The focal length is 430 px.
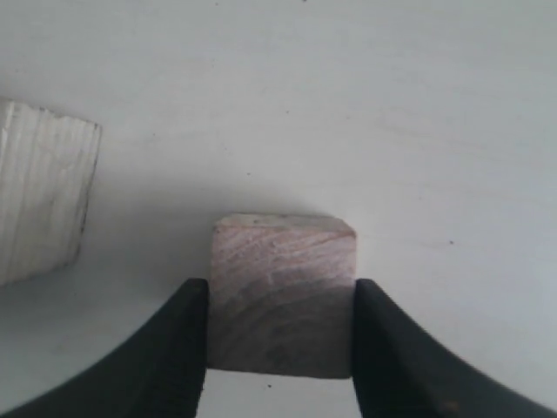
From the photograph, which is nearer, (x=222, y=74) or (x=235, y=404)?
(x=235, y=404)

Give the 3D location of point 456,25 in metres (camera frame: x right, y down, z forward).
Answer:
(0.061, -0.057, 0.147)

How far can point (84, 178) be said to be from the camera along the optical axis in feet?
0.494

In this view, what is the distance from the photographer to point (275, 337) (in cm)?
9.5

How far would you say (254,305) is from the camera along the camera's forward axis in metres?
0.100

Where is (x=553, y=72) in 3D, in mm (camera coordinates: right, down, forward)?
(94, -41, 147)

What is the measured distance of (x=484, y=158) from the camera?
0.149 meters

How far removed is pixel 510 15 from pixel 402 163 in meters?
0.061

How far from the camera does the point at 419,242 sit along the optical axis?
150 mm

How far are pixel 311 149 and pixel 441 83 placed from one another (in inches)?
1.96

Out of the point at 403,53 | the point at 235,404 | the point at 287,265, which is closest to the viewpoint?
the point at 235,404

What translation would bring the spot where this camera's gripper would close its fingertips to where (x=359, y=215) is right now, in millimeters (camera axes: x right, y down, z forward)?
(27, -26, 30)

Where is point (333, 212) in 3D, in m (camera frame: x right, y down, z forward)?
(0.020, 0.007, 0.151)

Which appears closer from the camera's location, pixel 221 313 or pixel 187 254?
pixel 221 313

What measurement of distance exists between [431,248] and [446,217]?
12 millimetres

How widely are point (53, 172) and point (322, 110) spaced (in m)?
0.089

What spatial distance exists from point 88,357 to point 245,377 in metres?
0.107

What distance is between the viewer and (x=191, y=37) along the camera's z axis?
149 millimetres

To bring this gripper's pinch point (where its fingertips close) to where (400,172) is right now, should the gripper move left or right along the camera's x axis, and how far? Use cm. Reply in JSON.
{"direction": "right", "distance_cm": 4.1}

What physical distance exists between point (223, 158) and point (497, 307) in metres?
0.109

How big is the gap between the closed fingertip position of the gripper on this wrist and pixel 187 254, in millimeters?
48

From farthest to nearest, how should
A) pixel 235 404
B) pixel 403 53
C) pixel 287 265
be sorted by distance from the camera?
1. pixel 403 53
2. pixel 287 265
3. pixel 235 404

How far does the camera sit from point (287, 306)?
0.326ft

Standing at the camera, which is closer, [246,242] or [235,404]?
[235,404]

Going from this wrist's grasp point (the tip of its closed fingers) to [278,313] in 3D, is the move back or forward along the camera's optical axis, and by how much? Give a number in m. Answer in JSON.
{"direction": "back", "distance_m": 0.021}

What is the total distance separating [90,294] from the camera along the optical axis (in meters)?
0.154

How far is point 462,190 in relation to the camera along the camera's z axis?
14.9 cm
